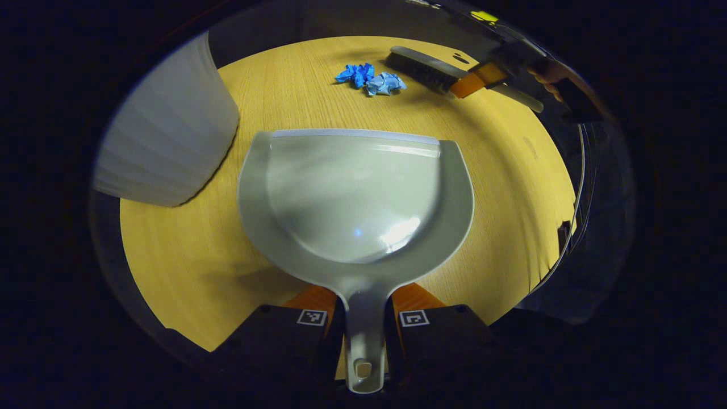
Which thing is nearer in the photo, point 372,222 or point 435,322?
point 435,322

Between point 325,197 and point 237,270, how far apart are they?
0.126 metres

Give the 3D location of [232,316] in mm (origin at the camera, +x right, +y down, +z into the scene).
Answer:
(-152, 143, 132)

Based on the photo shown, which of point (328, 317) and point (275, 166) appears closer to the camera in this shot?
point (328, 317)

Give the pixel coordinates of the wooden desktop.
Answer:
(187, 250)

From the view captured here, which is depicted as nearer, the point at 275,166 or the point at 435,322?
the point at 435,322

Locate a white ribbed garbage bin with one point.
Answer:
(167, 130)

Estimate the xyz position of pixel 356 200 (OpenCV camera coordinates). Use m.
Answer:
(-0.005, -0.007, 0.155)

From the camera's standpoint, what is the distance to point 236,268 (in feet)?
0.465

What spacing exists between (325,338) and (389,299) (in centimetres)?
5.2

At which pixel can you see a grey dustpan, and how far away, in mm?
[355, 193], 156 mm

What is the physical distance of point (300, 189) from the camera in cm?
15.0

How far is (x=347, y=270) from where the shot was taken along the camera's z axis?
12.9 centimetres

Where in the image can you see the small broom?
(429, 69)

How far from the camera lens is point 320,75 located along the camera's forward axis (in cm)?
18.7

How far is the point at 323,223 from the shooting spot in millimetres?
149

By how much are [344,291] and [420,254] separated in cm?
6.8

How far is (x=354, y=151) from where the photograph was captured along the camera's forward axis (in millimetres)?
157

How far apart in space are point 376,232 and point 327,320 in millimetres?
94

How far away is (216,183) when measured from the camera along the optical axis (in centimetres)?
14.9

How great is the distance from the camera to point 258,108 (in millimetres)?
168
